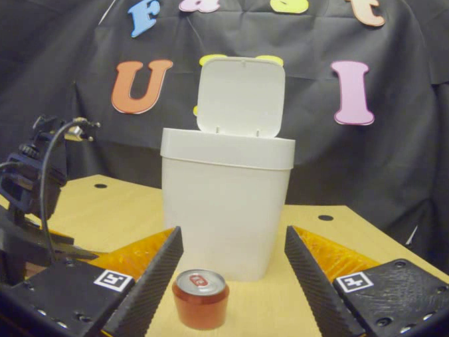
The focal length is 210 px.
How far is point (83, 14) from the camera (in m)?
0.757
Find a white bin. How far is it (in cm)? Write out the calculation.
Pixel: (228, 161)
Endpoints: (163, 160), (289, 174)
Apparent span = sqrt((289 - 163)**2 + (174 - 160)**2) = 127 px
Actual span ~ 18.2 cm
Distance = focal length * actual span / apparent span = 210 * 18.2 / 127 = 30.1 cm
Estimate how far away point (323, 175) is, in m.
0.768
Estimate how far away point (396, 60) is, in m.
0.687
